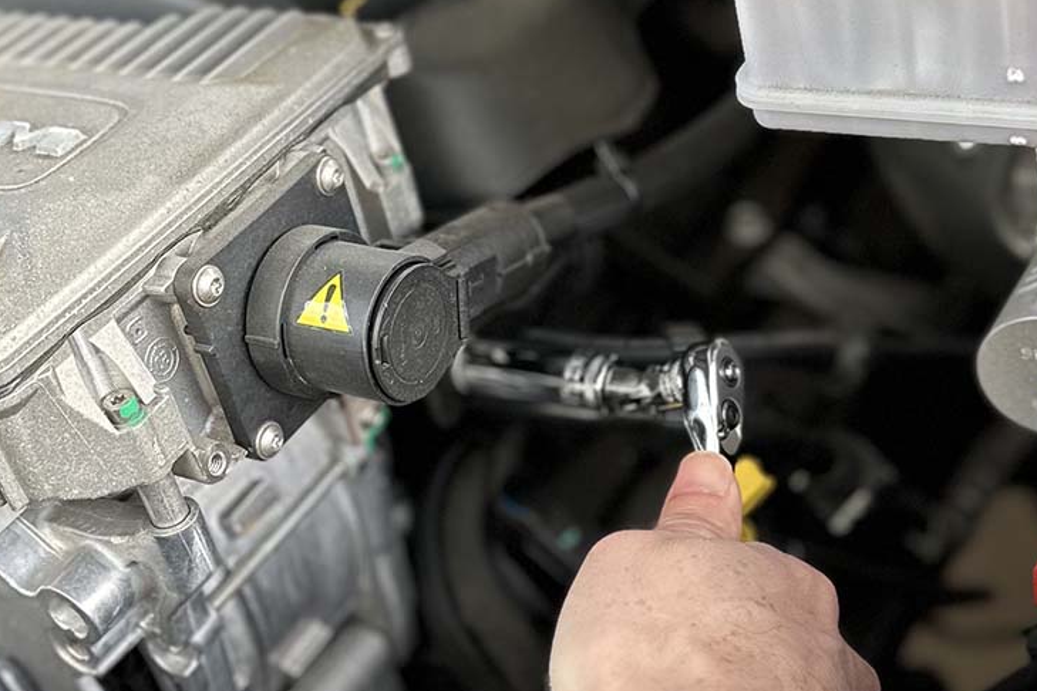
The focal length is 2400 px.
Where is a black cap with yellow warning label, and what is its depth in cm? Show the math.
Location: (352, 317)
Edge pixels: (248, 300), (463, 337)
Apparent size = √((463 − 248)² + (337 − 300)²) = 218 px
Actual size ≈ 6.8 cm
Distance from the camera = focal length × actual size ÷ apparent size = 2400 × 6.8 ÷ 218 = 74.9 cm
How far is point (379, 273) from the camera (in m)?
0.740
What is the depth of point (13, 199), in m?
0.765
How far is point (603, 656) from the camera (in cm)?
69.2
